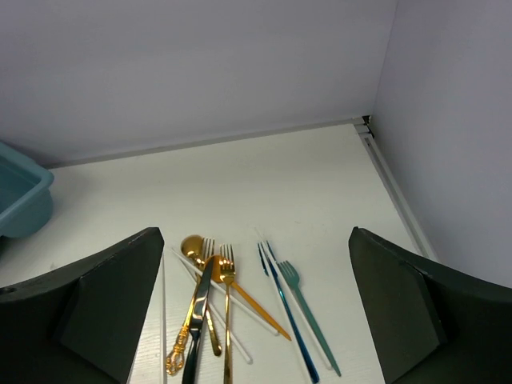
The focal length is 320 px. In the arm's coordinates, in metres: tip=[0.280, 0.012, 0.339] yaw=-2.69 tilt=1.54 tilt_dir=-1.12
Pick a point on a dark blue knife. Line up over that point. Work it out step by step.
Dark blue knife: at (298, 334)
Where the gripper would land: (279, 370)
Offset right in the image ≈ 0.028 m
Offset up in the image ≈ 0.044 m
Image right, in the arm's axes = (cos(yaw), sin(yaw)) = (cos(-2.69), sin(-2.69)) = (-0.900, -0.436)
Image up, in the arm's axes = (-sin(yaw), cos(yaw)) = (0.436, -0.900)
Move = offset right * image right + offset up * image up = 0.028 * (-0.900, -0.436) + 0.044 * (0.436, -0.900) = (-0.006, -0.052) m
Goal = tip + move = (0.280, 0.012) + (-0.006, -0.052) = (0.274, -0.040) m
Distance to move = sqrt((-0.006)^2 + (-0.052)^2) = 0.052 m
Lined up before the move (within 0.02 m)? 0.052 >= 0.02, so no
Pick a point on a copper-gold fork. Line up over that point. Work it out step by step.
Copper-gold fork: at (228, 313)
Where the gripper would land: (279, 370)
Offset right in the image ≈ -0.070 m
Offset up in the image ≈ 0.075 m
Image right, in the arm's axes = (cos(yaw), sin(yaw)) = (cos(-2.69), sin(-2.69)) = (-0.900, -0.436)
Image up, in the arm's axes = (-sin(yaw), cos(yaw)) = (0.436, -0.900)
Move = offset right * image right + offset up * image up = -0.070 * (-0.900, -0.436) + 0.075 * (0.436, -0.900) = (0.096, -0.037) m
Goal = tip + move = (0.280, 0.012) + (0.096, -0.037) = (0.376, -0.025) m
Distance to move = sqrt(0.096^2 + (-0.037)^2) = 0.103 m
Lined up before the move (within 0.02 m)? 0.103 >= 0.02, so no
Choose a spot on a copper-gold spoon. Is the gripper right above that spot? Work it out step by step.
Copper-gold spoon: at (193, 247)
Where the gripper would land: (279, 370)
Offset right in the image ≈ -0.138 m
Offset up in the image ≈ 0.188 m
Image right, in the arm's axes = (cos(yaw), sin(yaw)) = (cos(-2.69), sin(-2.69)) = (-0.900, -0.436)
Image up, in the arm's axes = (-sin(yaw), cos(yaw)) = (0.436, -0.900)
Move = offset right * image right + offset up * image up = -0.138 * (-0.900, -0.436) + 0.188 * (0.436, -0.900) = (0.206, -0.109) m
Goal = tip + move = (0.280, 0.012) + (0.206, -0.109) = (0.486, -0.097) m
Distance to move = sqrt(0.206^2 + (-0.109)^2) = 0.233 m
Lined up (within 0.02 m)? 0.233 >= 0.02, so no
